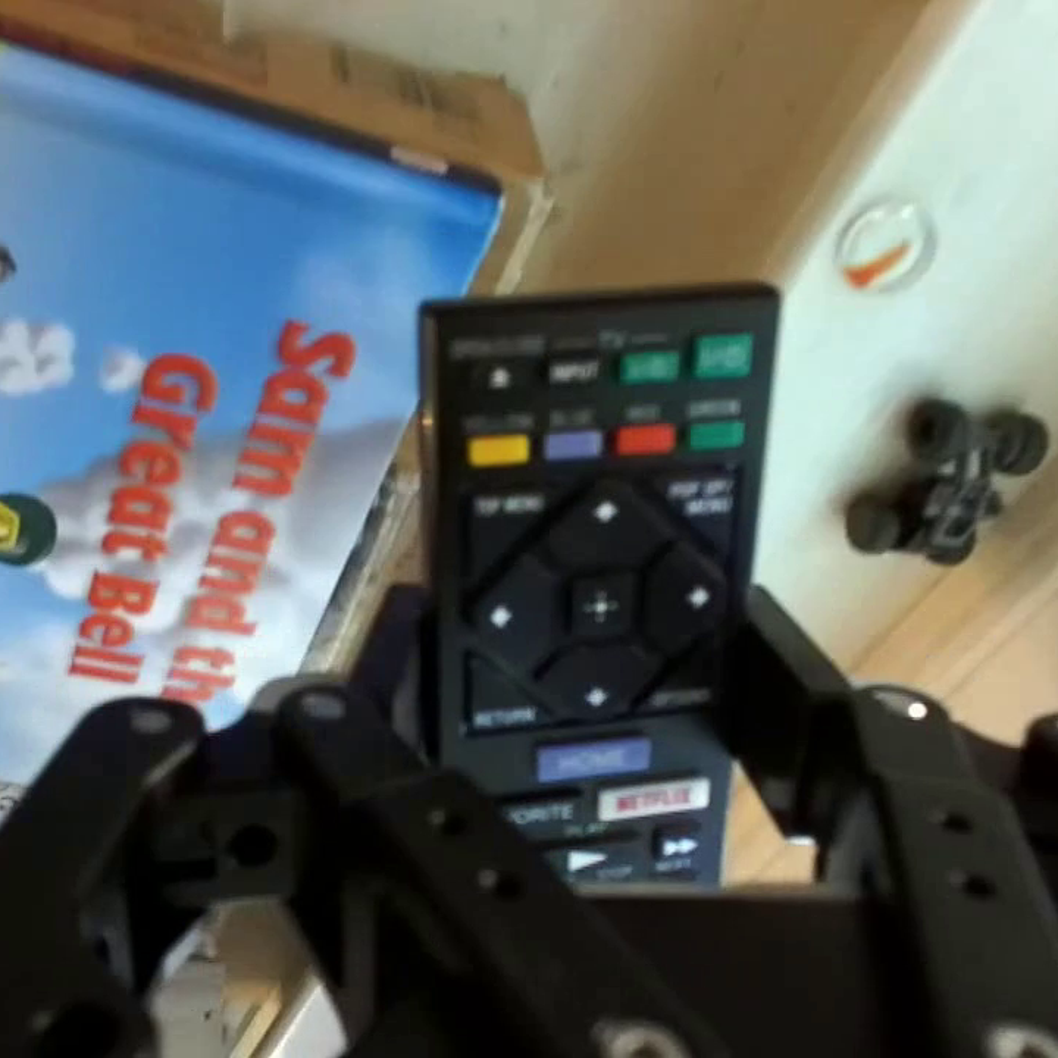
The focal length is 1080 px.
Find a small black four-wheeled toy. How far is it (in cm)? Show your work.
Pixel: (951, 478)
Edge pixels: (898, 553), (993, 407)
Size in pixels = sqrt((993 - 898)^2 + (553 - 407)^2) = 174 px
Actual size ≈ 3.5 cm
Distance = focal length * actual size / size in pixels = 1080 * 3.5 / 174 = 21.7 cm
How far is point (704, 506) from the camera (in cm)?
14.2
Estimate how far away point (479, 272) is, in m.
0.209
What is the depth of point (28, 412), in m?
0.220
